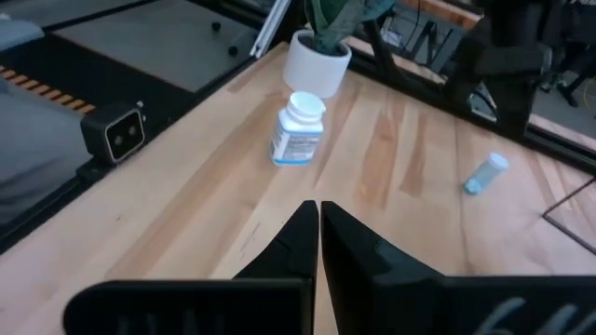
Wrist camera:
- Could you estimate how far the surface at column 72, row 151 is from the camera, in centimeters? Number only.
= 52.7
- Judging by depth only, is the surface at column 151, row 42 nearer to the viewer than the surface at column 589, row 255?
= No.
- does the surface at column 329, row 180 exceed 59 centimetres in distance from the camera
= No.
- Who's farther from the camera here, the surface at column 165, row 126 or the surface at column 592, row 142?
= surface at column 592, row 142
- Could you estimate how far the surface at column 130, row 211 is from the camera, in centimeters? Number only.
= 28.4
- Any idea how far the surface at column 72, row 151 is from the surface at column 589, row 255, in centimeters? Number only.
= 81.4
